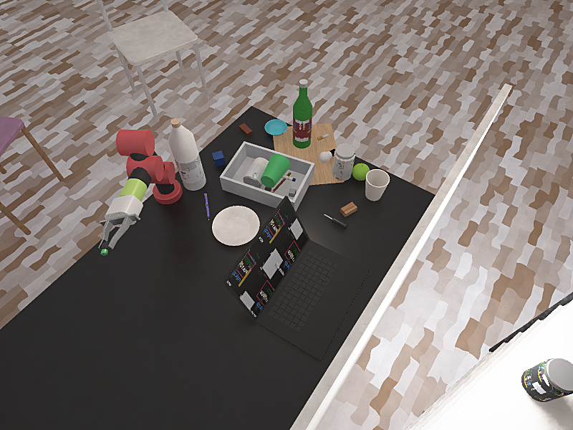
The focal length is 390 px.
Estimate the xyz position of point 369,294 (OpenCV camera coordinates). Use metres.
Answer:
(0.267, 0.255, 1.269)

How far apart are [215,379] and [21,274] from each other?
1463 millimetres

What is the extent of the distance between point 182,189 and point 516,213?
1817mm

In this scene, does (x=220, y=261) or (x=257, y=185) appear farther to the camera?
(x=257, y=185)

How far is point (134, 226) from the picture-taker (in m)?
1.427

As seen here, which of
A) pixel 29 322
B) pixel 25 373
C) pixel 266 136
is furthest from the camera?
pixel 266 136

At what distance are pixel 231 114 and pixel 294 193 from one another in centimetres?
140.8

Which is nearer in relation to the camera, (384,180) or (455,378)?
(384,180)

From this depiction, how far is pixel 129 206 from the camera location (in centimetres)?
107.7

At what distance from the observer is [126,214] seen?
1.065m

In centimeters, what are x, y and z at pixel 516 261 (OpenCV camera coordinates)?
(118.0, 24.1, 202.2)

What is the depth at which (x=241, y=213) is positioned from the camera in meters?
1.440

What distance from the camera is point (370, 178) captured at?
1.465 meters

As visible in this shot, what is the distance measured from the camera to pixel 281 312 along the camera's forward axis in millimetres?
1223

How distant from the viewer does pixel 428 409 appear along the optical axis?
1632mm

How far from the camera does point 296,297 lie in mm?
1251

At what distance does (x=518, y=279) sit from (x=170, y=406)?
5.679 ft
